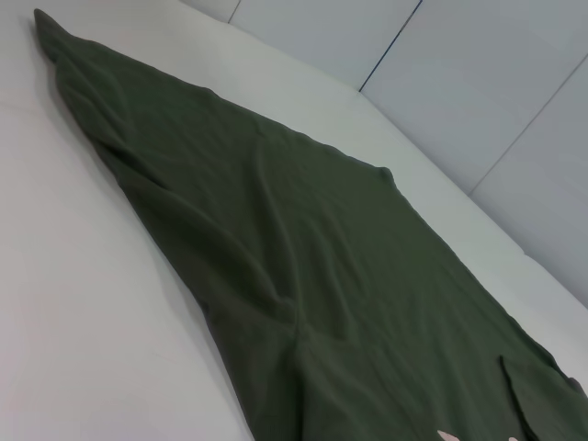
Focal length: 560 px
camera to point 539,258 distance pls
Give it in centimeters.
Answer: 102.3
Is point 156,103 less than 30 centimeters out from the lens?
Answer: No.
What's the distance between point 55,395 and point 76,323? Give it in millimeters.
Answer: 45
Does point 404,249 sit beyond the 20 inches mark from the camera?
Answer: Yes.
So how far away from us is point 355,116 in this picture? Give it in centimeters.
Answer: 109.1
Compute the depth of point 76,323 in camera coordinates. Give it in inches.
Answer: 10.9
